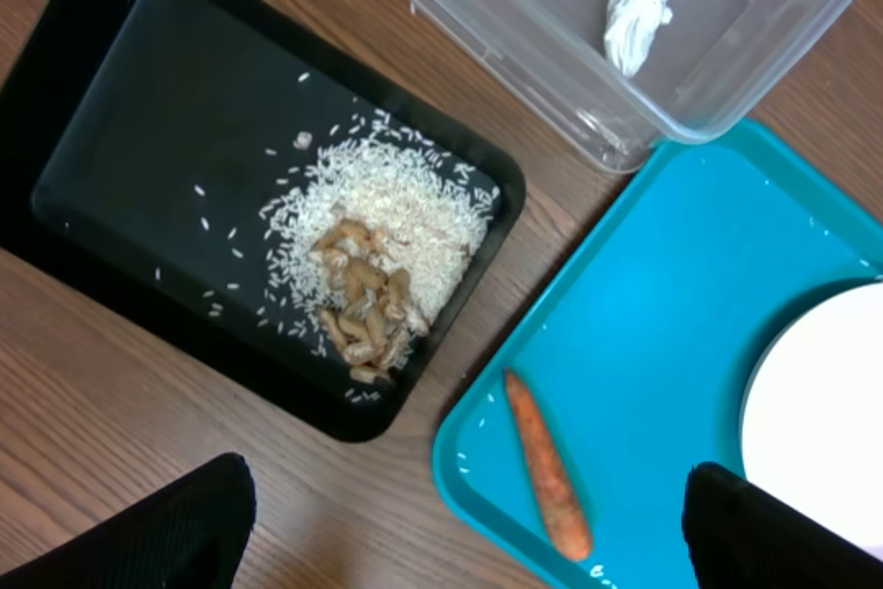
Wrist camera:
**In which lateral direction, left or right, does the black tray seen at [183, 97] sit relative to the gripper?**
Left

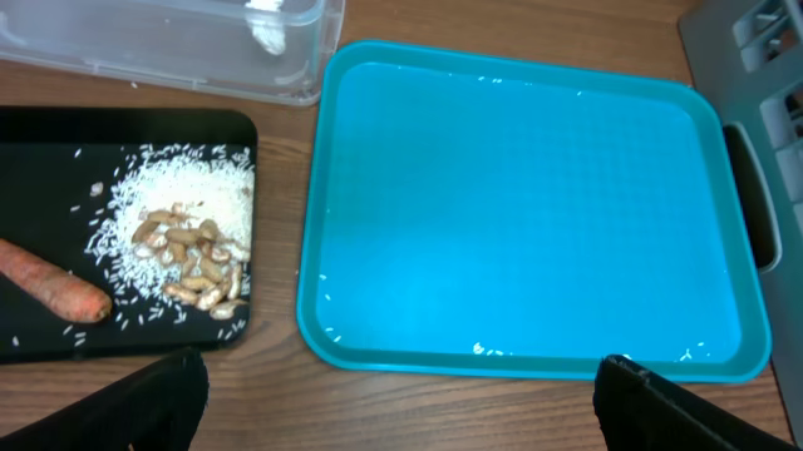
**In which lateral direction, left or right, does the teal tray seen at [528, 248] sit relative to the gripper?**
Right

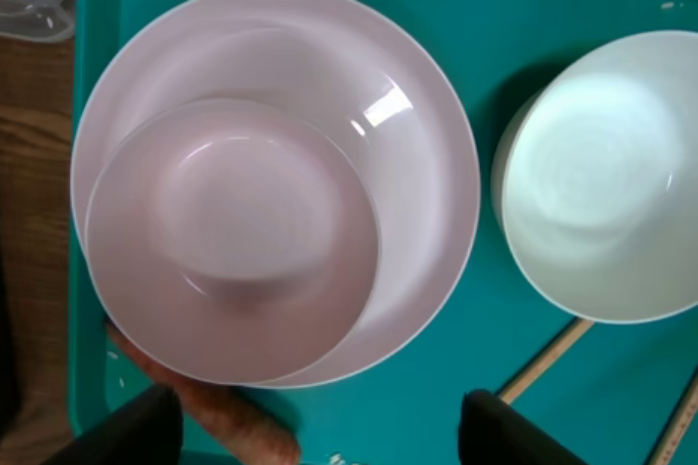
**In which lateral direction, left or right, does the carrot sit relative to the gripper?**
Left

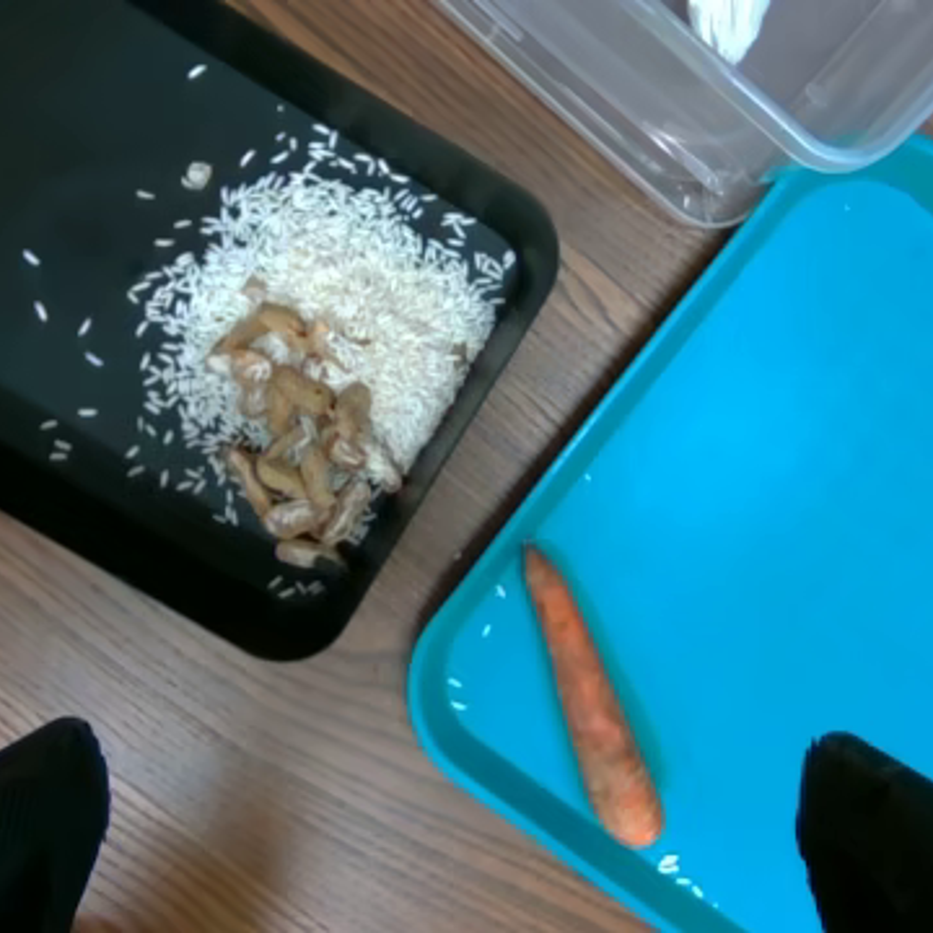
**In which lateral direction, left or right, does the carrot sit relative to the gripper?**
Right

